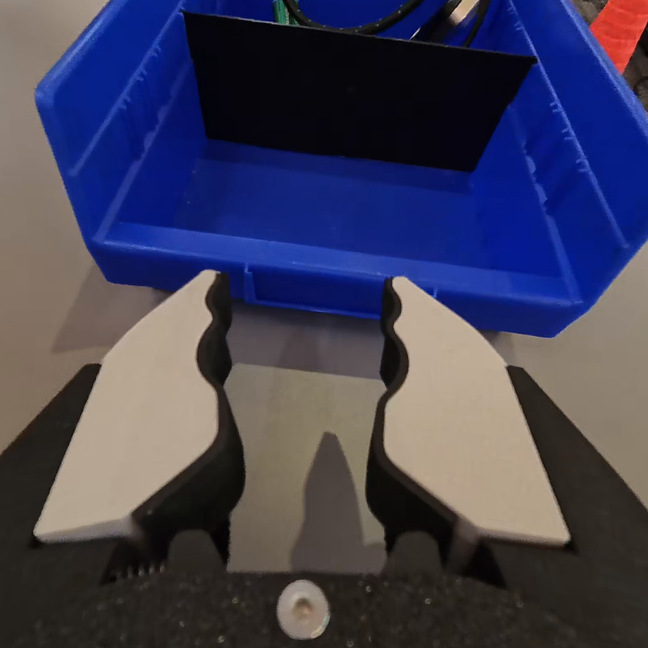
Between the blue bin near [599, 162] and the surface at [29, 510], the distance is 21.5 cm.
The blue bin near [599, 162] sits 17.8 cm from the camera.
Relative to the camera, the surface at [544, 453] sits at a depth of 7.5 cm.
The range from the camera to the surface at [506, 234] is 23.8 cm.
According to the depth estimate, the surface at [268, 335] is 21.0 cm from the camera.
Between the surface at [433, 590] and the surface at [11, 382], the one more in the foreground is the surface at [433, 590].
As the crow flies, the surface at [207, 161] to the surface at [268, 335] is 13.5 cm.
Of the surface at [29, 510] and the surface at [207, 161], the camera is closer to the surface at [29, 510].
